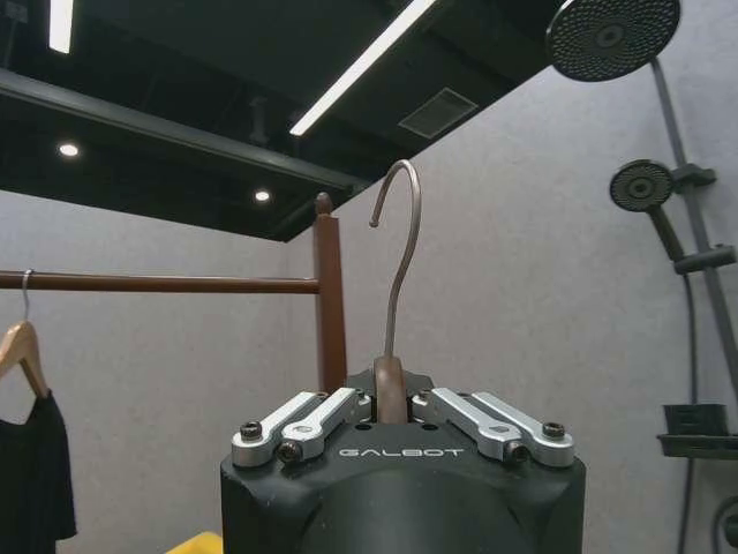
Input: Which is further into the scene, the spot at pixel (221, 19) or the spot at pixel (707, 170)?
Output: the spot at pixel (221, 19)
Input: distance from camera to the spot at pixel (599, 62)?
Output: 0.91 meters
Input: From where this photo was taken, how far away is the spot at pixel (138, 227)?
Output: 2.32 meters
Input: Where along the depth axis is the spot at pixel (142, 485), counting from the camera?
Output: 2.08 meters
Input: If I drew a straight line from the spot at pixel (599, 62) to the spot at pixel (707, 170), how long would it be?
Output: 0.37 meters
